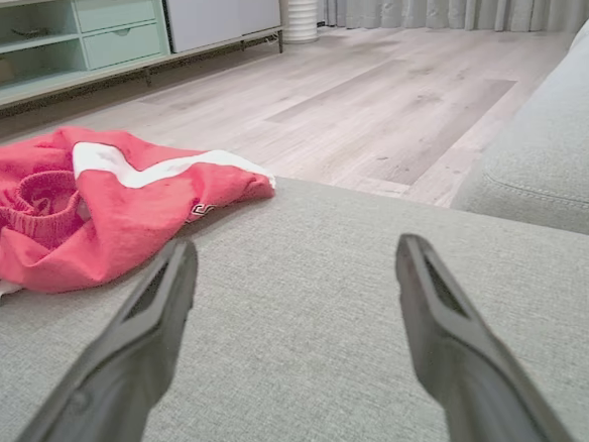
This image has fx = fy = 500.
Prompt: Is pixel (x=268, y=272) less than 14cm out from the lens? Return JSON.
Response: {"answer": false}

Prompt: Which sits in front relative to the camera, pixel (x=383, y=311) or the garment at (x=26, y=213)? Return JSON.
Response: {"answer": "pixel (x=383, y=311)"}

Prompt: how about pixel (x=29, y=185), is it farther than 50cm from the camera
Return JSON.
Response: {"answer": false}

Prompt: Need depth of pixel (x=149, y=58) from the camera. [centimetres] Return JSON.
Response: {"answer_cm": 228.3}

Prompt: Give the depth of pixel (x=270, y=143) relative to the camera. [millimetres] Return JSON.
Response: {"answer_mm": 1666}

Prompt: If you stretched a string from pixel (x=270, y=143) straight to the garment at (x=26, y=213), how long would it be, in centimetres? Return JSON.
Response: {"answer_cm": 134.9}

